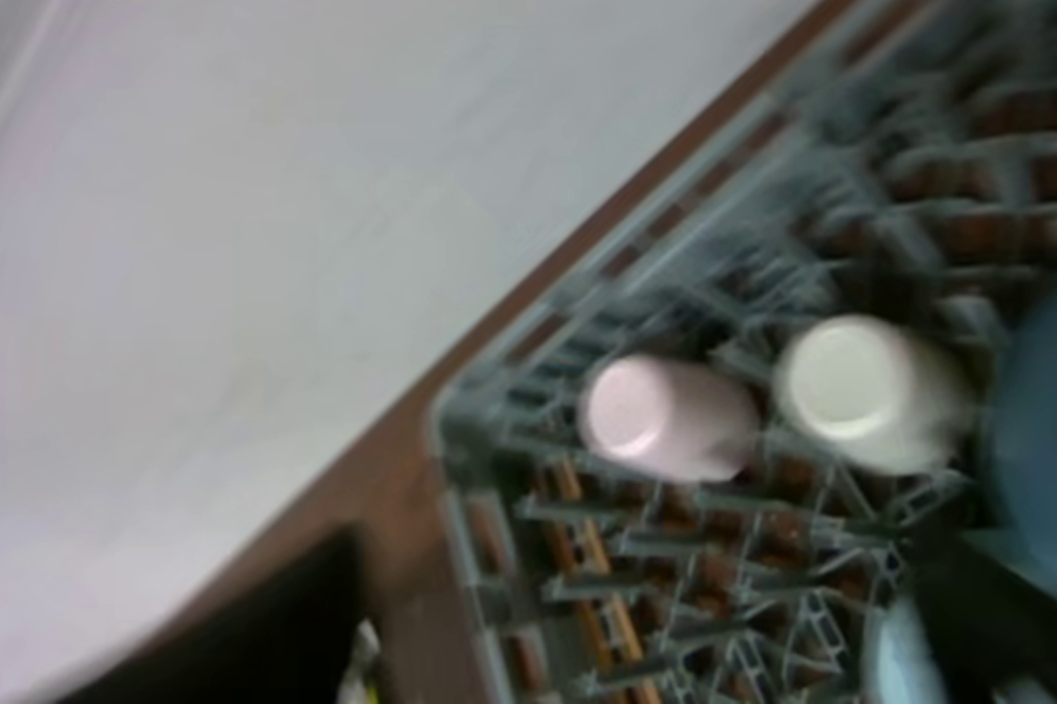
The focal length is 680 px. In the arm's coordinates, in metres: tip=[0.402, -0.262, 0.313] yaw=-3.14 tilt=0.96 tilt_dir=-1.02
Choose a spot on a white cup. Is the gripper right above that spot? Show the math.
White cup: pixel (868, 384)
Spot straight below the gripper: (1005, 572)
Offset right in the image ≈ -0.024 m
Offset up in the image ≈ 0.075 m
Image right, in the arm's axes = (cos(yaw), sin(yaw)) = (cos(-3.14), sin(-3.14)) = (-1.000, -0.002)
Image up, in the arm's axes = (-sin(yaw), cos(yaw)) = (0.002, -1.000)
Move = offset right × image right + offset up × image up = -0.024 × (-1.000, -0.002) + 0.075 × (0.002, -1.000) = (0.024, -0.075) m
Goal = tip + move = (0.402, -0.262) + (0.024, -0.075) = (0.426, -0.337) m
Distance to move = √(0.024² + (-0.075)²) = 0.079 m
Lined up (within 0.02 m)? 0.079 ≥ 0.02, so no
